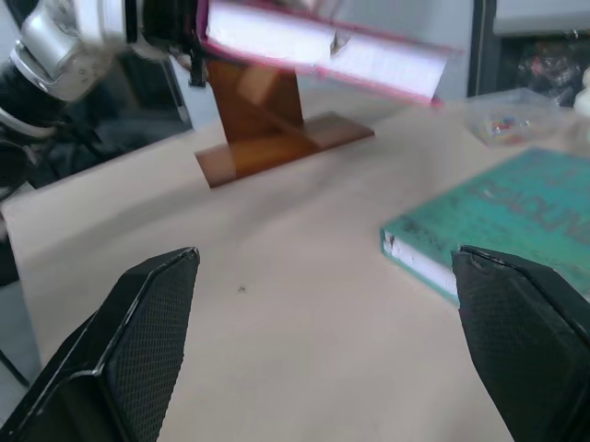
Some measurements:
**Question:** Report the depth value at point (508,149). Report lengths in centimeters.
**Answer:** 49.3

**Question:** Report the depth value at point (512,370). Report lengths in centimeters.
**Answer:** 7.1

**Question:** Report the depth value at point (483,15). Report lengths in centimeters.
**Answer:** 78.1

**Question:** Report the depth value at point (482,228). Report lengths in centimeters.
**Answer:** 32.5

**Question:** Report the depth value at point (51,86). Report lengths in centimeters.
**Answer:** 32.4

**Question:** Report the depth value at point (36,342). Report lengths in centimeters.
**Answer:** 35.3

